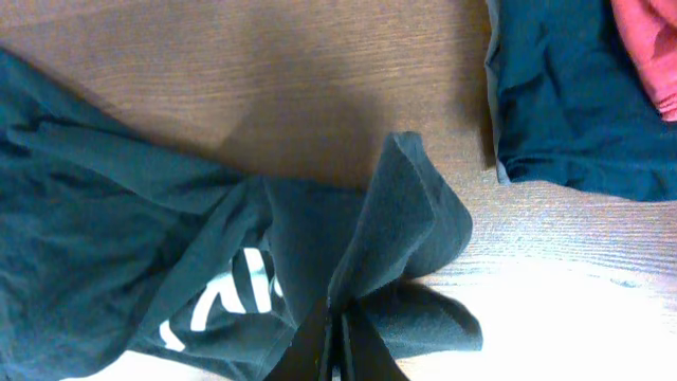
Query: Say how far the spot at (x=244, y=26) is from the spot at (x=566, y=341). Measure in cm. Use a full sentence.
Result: The spot at (x=244, y=26) and the spot at (x=566, y=341) are 38.3 cm apart.
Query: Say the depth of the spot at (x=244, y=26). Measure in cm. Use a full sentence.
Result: The camera is separated from the spot at (x=244, y=26) by 30.4 cm.
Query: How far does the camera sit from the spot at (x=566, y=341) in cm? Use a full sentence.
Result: The camera depth at the spot at (x=566, y=341) is 28.0 cm.
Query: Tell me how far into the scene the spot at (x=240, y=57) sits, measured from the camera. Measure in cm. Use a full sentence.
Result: The depth of the spot at (x=240, y=57) is 30.8 cm.
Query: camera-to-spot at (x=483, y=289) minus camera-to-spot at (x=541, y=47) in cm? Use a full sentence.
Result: In this image, the spot at (x=483, y=289) is behind the spot at (x=541, y=47) by roughly 7.6 cm.
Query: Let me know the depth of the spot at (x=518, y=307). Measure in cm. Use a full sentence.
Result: The spot at (x=518, y=307) lies at roughly 28.4 cm from the camera.
